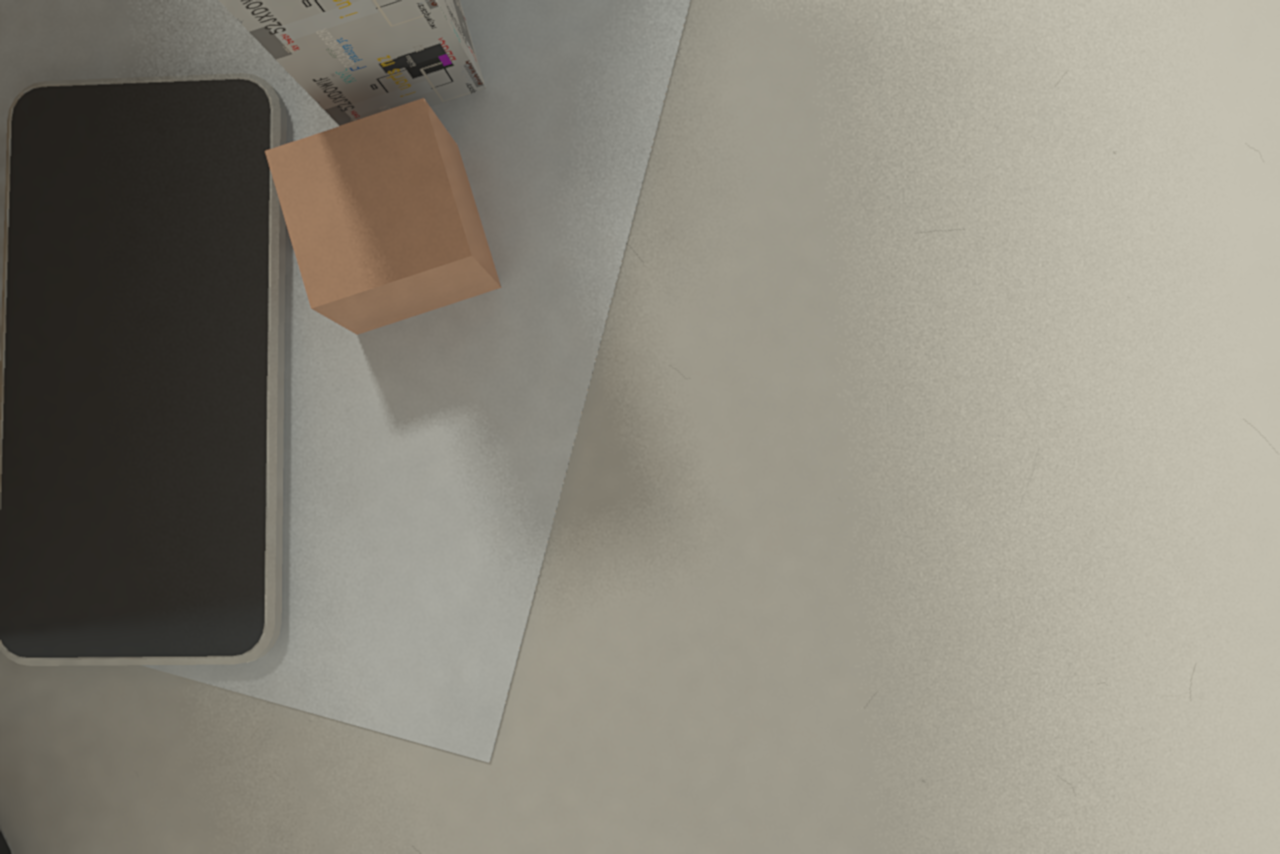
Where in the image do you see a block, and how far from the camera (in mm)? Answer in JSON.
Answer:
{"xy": [382, 218], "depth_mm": 334}

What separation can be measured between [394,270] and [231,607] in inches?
3.70

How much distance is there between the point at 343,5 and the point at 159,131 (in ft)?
0.297

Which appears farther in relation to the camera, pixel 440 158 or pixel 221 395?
pixel 221 395

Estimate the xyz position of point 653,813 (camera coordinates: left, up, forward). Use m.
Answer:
(-0.003, -0.093, 0.355)

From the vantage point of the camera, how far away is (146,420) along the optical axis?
36.5cm

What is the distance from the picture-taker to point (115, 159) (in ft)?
1.220

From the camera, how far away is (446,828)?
1.177 feet

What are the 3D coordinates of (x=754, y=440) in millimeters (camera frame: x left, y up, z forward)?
(-28, -3, 362)

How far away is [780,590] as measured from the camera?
0.358m

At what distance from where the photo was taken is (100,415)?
36.6 cm

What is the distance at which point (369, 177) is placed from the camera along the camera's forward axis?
0.335 meters

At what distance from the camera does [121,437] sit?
0.365m

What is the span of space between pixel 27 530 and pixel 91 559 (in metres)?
0.018

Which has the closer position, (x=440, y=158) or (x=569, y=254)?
(x=440, y=158)

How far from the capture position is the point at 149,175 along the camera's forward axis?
371mm

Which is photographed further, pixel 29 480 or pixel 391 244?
pixel 29 480

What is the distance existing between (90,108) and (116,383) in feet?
0.231
